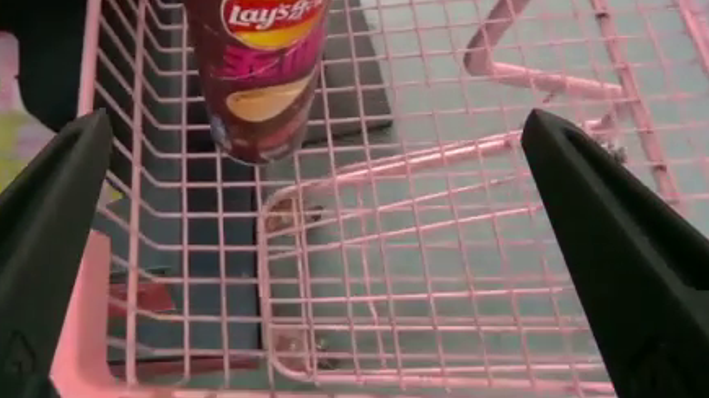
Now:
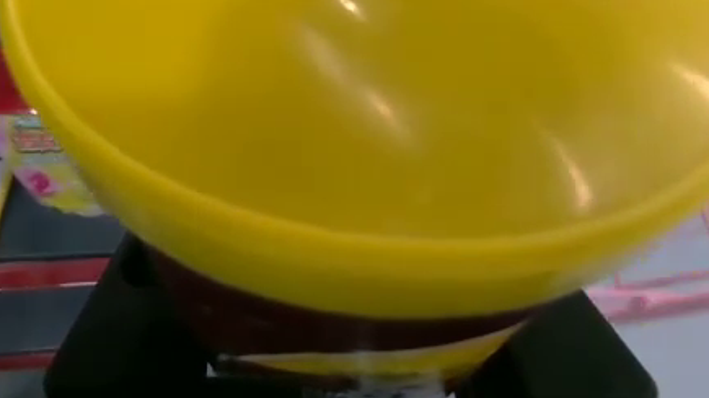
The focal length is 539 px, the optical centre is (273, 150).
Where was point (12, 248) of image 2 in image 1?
out of view
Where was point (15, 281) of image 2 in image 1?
out of view
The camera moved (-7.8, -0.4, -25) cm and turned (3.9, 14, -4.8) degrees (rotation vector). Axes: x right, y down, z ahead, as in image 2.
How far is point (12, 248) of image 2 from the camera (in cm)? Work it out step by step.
Same point in image 1: out of view, so can't triangulate
Depth by eye ≈ 63.2 cm
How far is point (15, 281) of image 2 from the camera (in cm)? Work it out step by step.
Same point in image 1: out of view, so can't triangulate
Depth by eye ≈ 64.5 cm
